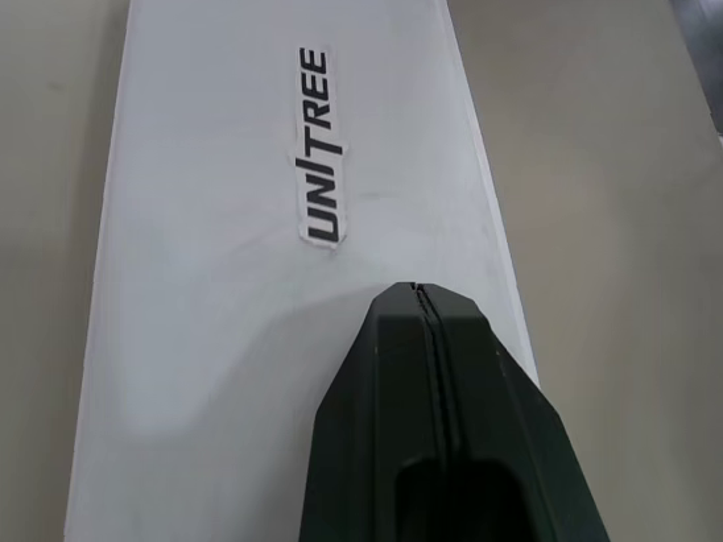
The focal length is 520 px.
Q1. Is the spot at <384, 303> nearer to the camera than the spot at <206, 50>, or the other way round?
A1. The spot at <384, 303>.

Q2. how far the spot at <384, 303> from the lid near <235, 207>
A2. ~34 millimetres.

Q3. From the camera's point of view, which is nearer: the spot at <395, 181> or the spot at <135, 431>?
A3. The spot at <135, 431>.

